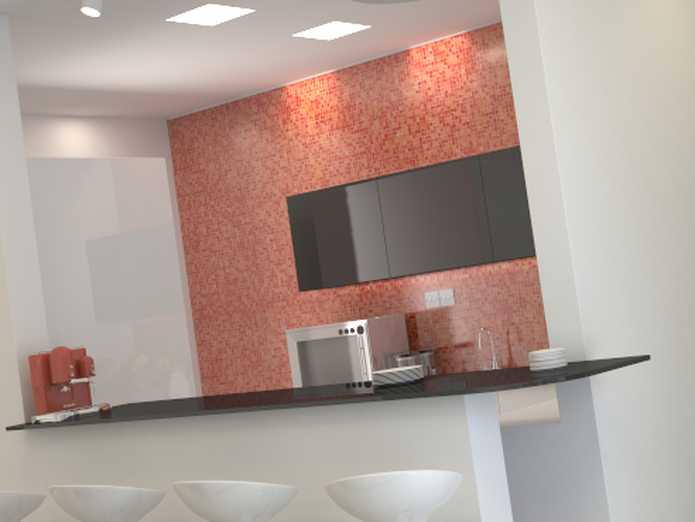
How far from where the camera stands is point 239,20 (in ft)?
22.8

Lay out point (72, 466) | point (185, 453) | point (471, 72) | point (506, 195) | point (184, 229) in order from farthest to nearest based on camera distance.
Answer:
point (184, 229), point (471, 72), point (506, 195), point (72, 466), point (185, 453)

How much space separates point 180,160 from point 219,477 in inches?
195

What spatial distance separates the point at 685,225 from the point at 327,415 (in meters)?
1.93

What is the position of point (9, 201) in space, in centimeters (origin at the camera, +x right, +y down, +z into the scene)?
(-162, -29, 610)

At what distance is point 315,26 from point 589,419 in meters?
3.42

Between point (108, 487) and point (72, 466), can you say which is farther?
point (72, 466)

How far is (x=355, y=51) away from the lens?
8205 mm

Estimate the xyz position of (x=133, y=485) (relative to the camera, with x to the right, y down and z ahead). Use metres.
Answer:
(-0.93, 0.98, 5.53)

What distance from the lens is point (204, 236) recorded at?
9655mm

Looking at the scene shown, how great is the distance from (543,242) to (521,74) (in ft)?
2.18

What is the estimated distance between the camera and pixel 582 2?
510cm

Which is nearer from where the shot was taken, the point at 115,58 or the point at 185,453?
the point at 185,453

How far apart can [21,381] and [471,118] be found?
134 inches

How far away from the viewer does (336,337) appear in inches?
324

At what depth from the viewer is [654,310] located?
5.22 metres

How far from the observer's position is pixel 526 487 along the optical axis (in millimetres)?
4963

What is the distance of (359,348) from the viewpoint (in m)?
8.07

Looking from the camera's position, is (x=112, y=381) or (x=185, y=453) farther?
(x=112, y=381)

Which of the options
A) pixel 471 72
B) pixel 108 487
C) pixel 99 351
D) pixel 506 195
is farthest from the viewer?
pixel 471 72

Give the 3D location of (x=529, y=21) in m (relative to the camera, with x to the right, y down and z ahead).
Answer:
(0.71, -0.93, 4.82)

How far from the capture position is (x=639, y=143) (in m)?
5.32

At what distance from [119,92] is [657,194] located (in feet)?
14.3
